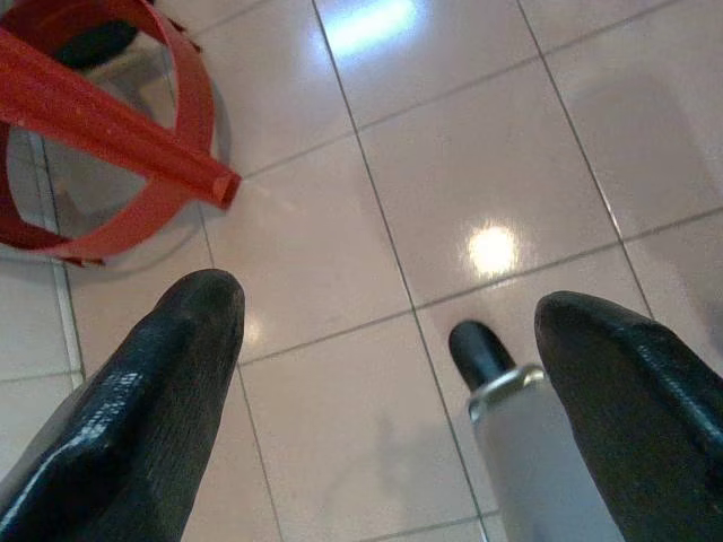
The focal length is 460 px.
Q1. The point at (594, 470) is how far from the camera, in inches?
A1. ~3.3 inches

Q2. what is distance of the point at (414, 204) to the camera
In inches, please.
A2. ~27.1 inches

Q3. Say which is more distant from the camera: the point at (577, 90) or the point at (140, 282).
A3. The point at (140, 282)

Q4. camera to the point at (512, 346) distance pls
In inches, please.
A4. ~24.9 inches

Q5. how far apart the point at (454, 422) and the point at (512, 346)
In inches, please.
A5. ~5.2 inches

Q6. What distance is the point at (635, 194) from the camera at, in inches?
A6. ~24.1 inches

